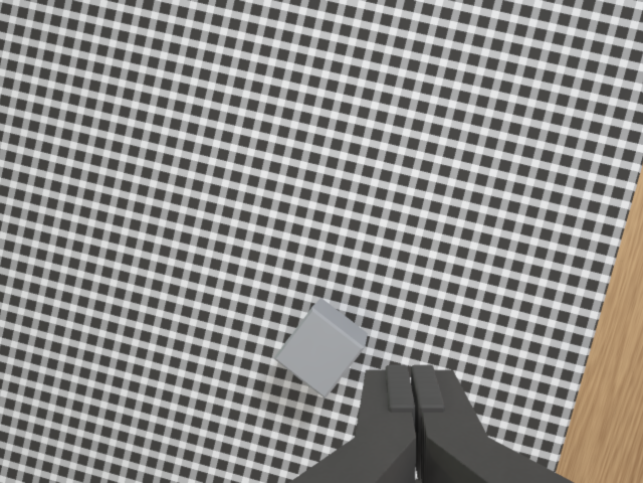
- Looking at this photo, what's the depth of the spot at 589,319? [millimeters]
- 214mm
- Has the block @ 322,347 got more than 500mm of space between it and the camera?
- No
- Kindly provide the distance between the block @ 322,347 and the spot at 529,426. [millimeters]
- 110mm
